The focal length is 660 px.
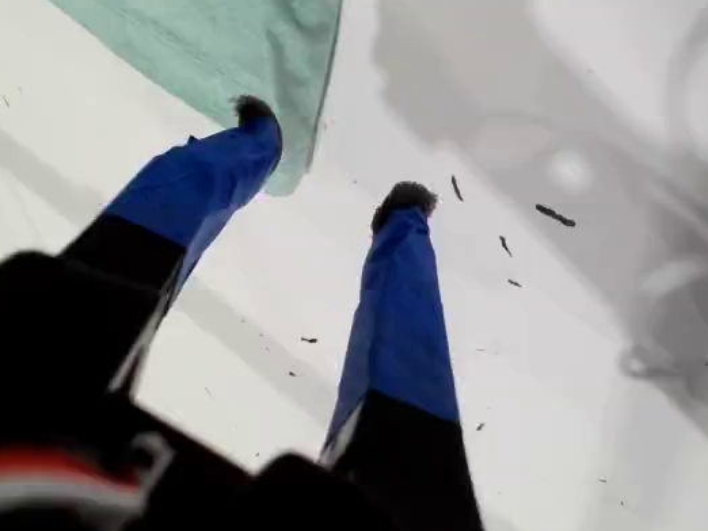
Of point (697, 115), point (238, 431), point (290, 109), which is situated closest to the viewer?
point (697, 115)

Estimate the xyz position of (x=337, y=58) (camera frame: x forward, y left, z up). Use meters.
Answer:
(0.271, 0.007, 0.085)

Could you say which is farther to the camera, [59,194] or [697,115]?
[59,194]

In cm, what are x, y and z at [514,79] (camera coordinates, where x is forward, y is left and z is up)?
(23.3, -5.7, 6.6)

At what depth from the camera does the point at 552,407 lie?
28.2cm

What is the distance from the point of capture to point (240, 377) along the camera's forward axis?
0.398 m

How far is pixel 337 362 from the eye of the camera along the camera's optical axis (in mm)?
346

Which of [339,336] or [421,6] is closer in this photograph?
[421,6]

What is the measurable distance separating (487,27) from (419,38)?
2.7 cm

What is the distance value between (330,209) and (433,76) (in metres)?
0.084

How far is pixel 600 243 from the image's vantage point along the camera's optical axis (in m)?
0.240

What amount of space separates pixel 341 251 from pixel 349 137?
0.057 m

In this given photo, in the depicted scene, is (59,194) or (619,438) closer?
(619,438)

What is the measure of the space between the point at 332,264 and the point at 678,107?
166 millimetres

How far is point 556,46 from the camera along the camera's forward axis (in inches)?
8.68

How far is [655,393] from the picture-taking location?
253 millimetres

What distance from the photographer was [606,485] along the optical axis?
0.283 metres

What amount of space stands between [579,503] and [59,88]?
0.349m

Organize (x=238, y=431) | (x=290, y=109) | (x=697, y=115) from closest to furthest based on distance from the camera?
(x=697, y=115)
(x=290, y=109)
(x=238, y=431)

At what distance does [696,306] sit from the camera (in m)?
0.231

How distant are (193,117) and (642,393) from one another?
24.0cm

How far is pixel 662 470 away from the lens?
0.872 ft

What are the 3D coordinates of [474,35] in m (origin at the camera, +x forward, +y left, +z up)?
(0.235, -0.043, 0.082)
